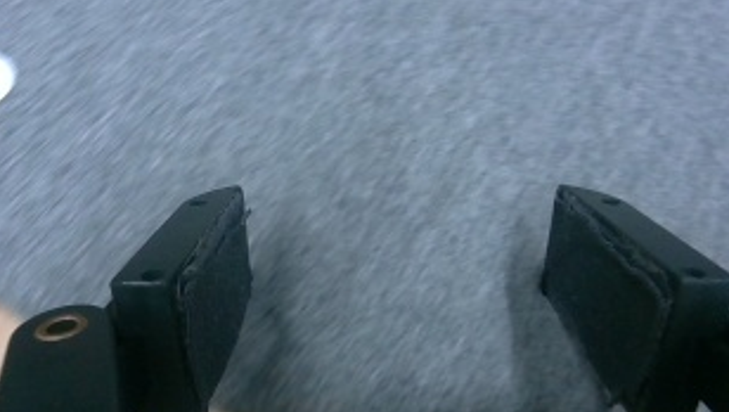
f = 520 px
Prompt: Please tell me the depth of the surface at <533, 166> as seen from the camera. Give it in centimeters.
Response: approximately 16 cm

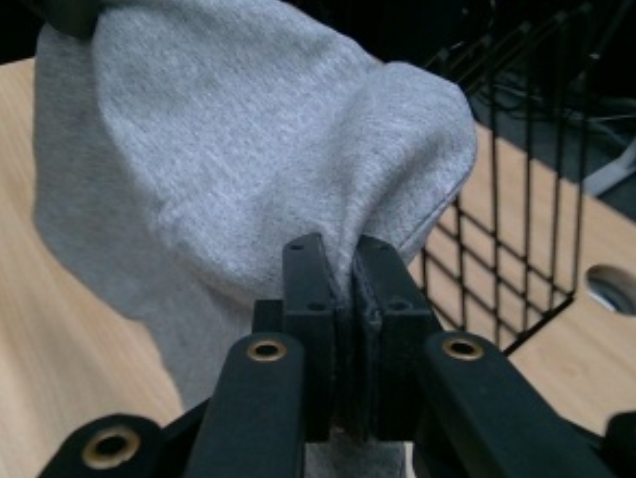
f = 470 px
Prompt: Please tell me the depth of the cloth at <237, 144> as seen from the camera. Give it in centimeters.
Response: approximately 17 cm

